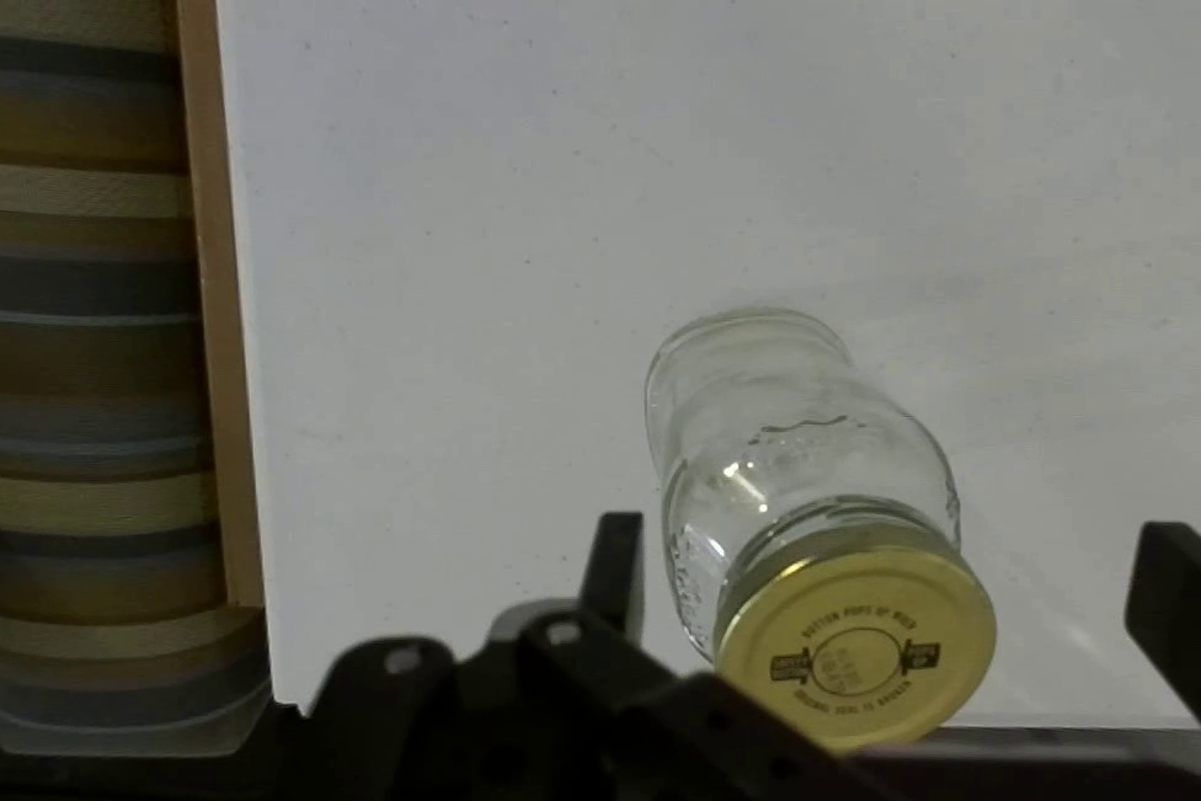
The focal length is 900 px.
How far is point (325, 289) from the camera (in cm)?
33.1
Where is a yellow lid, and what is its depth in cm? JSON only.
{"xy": [857, 637], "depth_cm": 20.4}
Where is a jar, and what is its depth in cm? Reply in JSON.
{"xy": [829, 594], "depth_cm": 19.8}
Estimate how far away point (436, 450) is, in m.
0.360
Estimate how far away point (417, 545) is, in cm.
37.3
